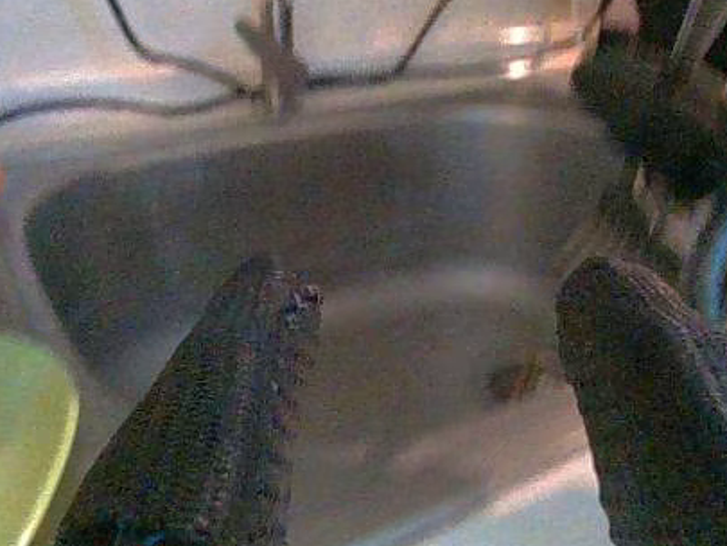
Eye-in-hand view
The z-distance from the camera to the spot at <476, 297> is 67 centimetres.
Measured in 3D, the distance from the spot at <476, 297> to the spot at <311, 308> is 58 centimetres.
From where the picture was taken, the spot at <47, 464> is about 21 centimetres away.
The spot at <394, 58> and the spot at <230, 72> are 17 centimetres apart.
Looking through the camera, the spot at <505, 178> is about 64 centimetres away.
